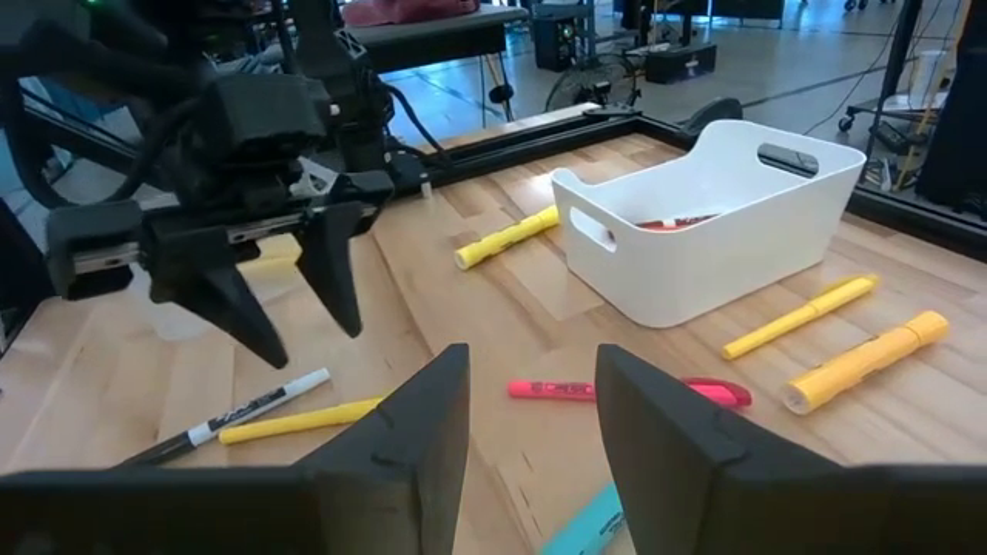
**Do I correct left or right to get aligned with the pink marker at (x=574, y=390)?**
right

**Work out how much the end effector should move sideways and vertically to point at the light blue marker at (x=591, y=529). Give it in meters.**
right by 0.03 m, down by 0.12 m

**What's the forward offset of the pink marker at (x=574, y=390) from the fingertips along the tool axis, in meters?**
0.16 m

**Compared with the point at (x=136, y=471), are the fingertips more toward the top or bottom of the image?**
top

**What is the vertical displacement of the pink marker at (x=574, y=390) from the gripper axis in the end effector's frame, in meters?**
down by 0.11 m

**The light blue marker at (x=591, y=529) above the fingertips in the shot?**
no

